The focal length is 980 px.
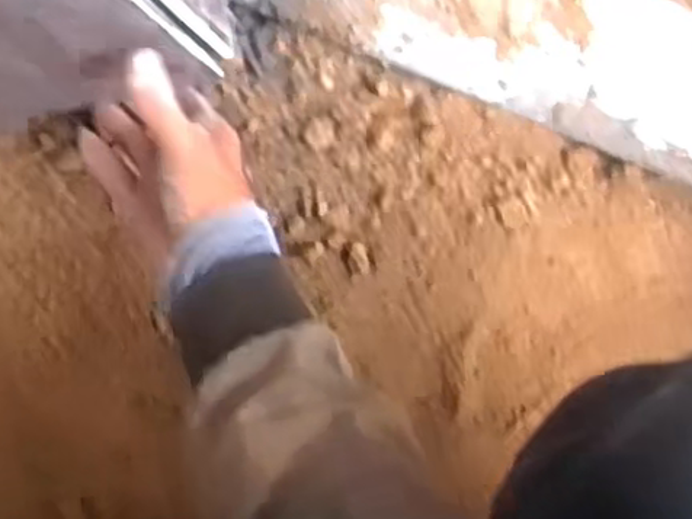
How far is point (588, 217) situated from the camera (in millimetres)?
687

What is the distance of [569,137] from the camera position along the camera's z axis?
662 mm

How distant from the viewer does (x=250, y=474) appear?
443 mm

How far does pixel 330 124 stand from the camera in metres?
0.695

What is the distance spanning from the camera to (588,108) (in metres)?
0.640

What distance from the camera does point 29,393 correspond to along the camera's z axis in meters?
0.723

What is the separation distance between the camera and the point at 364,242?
707 mm

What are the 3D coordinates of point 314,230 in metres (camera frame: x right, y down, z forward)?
(-0.024, -0.023, 0.708)

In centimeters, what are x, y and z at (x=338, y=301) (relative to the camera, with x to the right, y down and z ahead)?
(-0.8, 2.8, 70.8)

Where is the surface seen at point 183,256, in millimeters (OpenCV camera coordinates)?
(-90, -3, 533)

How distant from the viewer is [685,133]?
2.088 ft

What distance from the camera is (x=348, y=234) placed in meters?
0.706
